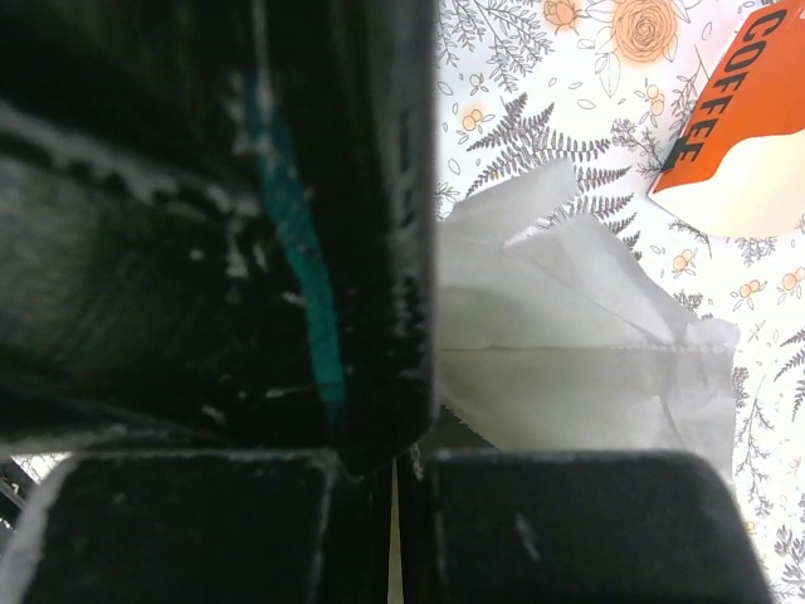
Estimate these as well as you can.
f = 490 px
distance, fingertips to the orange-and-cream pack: 0.262 metres.
